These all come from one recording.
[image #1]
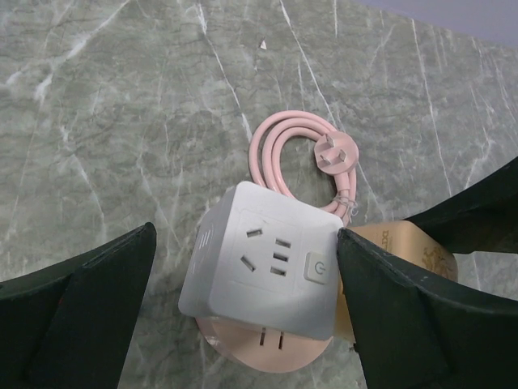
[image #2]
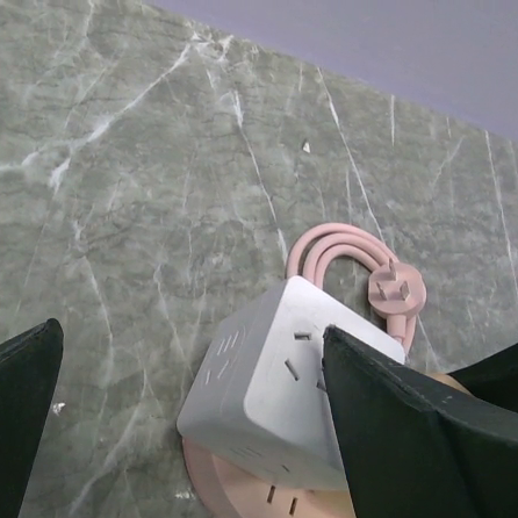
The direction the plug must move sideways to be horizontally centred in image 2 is left.
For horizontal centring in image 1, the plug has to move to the left.
